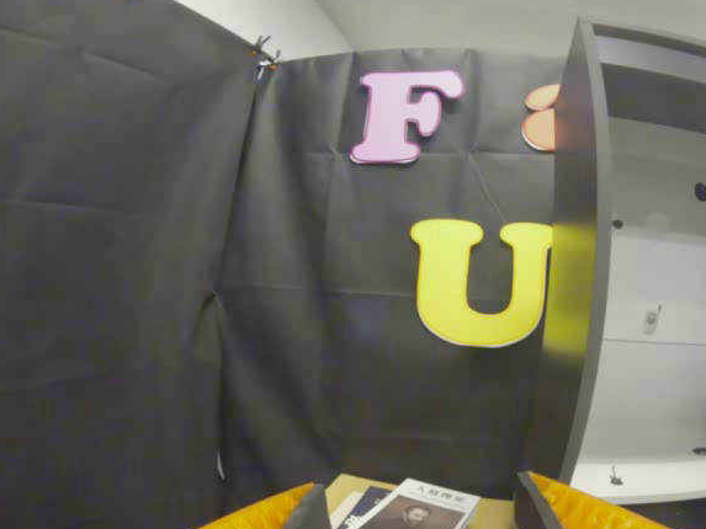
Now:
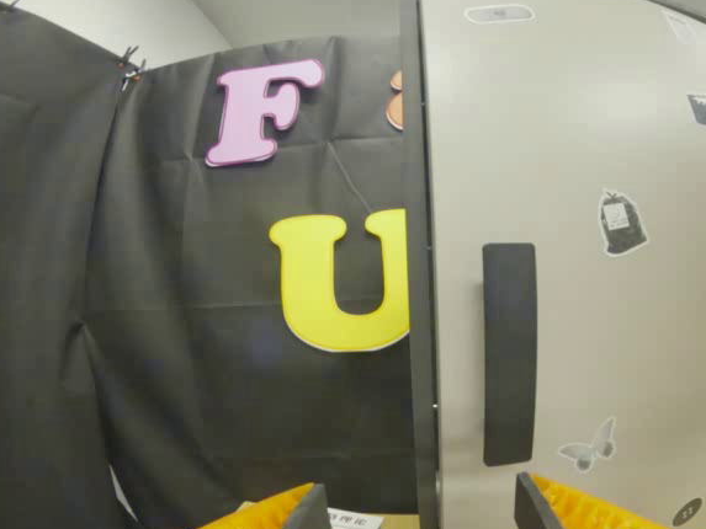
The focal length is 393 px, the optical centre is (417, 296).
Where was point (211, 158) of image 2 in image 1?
[356, 154]
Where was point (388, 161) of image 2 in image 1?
[522, 177]
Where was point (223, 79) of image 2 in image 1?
[365, 80]
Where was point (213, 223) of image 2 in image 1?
[357, 216]
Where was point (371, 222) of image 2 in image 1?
[506, 231]
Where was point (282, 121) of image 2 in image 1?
[425, 127]
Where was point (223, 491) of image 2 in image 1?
[324, 462]
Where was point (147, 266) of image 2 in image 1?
[287, 249]
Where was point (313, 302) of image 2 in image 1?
[446, 298]
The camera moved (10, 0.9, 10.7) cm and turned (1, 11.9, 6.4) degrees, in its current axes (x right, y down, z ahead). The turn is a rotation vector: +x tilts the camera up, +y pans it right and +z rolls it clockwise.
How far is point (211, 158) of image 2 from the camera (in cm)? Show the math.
Match in image 1: (356, 154)
Lens distortion: too large to triangulate
Depth by eye ~ 82.1 cm
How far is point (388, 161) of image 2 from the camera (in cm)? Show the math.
Match in image 1: (522, 177)
Lens distortion: too large to triangulate
Depth by eye ~ 84.3 cm
